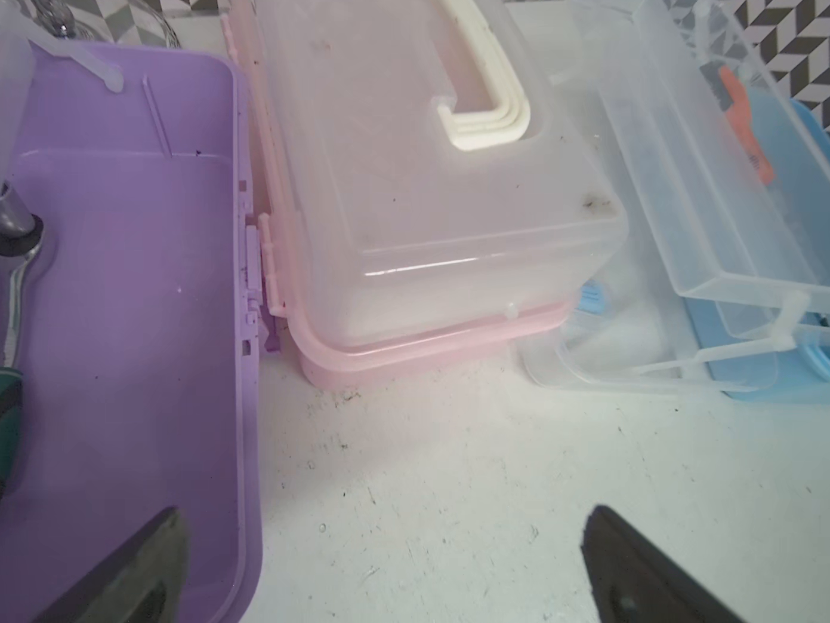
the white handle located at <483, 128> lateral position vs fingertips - right by 60 millimetres
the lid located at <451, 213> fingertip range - 111 millimetres
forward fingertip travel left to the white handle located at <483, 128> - 138 millimetres
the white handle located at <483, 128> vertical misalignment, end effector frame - up by 62 millimetres
